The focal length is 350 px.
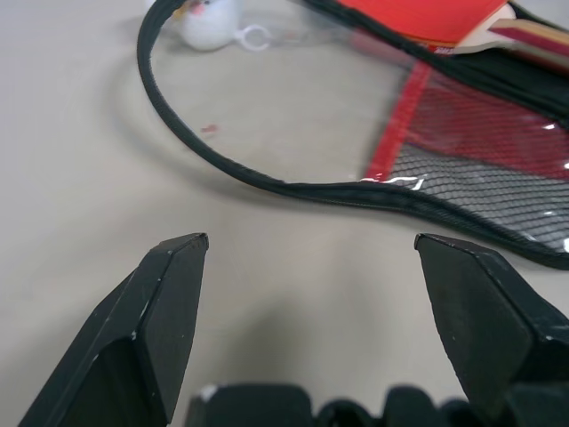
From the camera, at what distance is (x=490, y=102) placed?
0.22 meters

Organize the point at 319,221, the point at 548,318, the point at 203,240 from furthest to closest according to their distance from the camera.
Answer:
the point at 319,221, the point at 203,240, the point at 548,318

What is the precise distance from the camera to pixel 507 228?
0.17 meters

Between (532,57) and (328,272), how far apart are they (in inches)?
9.21

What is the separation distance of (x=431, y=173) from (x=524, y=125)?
0.08 m

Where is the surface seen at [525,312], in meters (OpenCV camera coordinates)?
(0.042, 0.017, 0.061)

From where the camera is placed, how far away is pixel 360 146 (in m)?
0.21

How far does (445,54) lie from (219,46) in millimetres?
162

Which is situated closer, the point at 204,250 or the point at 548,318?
the point at 548,318

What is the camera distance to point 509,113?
0.22 metres

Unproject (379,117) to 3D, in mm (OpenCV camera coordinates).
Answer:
(59, -63, 224)

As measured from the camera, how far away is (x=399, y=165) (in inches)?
7.35

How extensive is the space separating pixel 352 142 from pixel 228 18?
131mm

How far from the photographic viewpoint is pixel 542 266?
0.16m

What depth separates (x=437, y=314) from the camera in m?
0.09

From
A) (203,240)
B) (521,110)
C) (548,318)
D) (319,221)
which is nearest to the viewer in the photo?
(548,318)

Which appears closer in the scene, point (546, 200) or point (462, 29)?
point (546, 200)

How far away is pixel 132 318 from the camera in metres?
0.06

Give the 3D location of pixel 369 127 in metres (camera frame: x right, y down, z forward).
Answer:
(0.051, -0.055, 0.217)

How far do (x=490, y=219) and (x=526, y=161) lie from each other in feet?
0.18

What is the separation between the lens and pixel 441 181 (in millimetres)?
183
